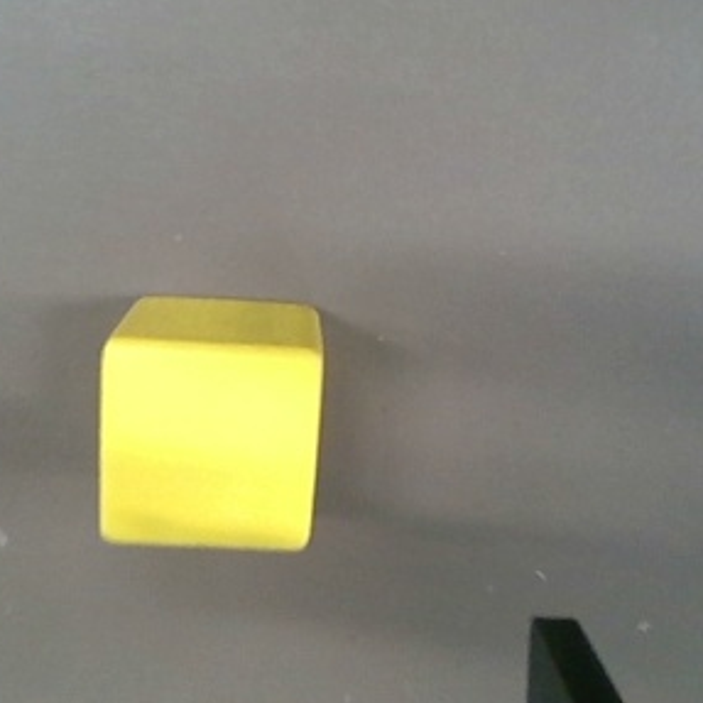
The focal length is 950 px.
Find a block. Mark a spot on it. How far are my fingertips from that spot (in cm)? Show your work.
Where the fingertips would meet: pixel (259, 640), depth ≈ 16.4 cm
Block: pixel (209, 424), depth ≈ 21.9 cm
Forward = object depth − fingertip depth = 21.9 − 16.4 = 5.5 cm
Right of the fingertips ≈ -1.5 cm
Down from the fingertips ≈ -3.0 cm
Total distance = √(forward² + right² + down²) = √(5.5² + (-1.5)² + (-3.0)²) = 6.4 cm
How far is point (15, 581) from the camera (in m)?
0.278
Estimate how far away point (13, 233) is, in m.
0.256
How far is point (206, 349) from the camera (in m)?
0.217
